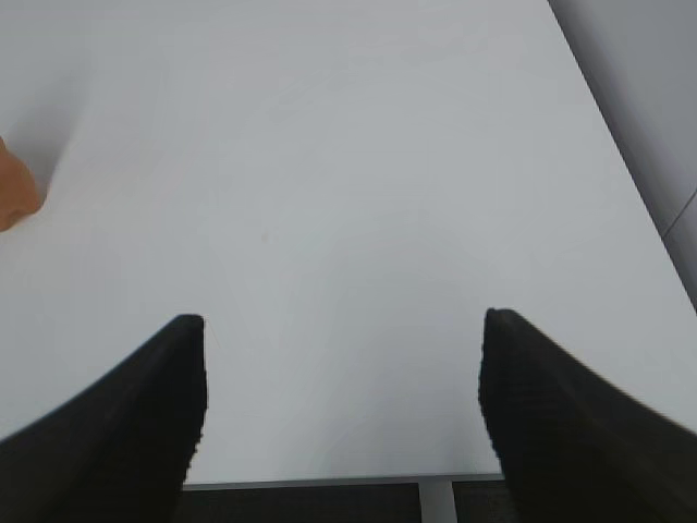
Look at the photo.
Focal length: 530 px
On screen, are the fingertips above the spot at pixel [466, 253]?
No.

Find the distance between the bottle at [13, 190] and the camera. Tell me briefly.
About 41.9 centimetres.

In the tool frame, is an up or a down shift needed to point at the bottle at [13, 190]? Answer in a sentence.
It's down in the gripper's frame.

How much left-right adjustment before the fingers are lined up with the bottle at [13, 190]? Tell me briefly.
Something like 25.3 centimetres left.

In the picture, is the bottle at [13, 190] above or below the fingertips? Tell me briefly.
In the picture, the bottle at [13, 190] is above the fingertips.

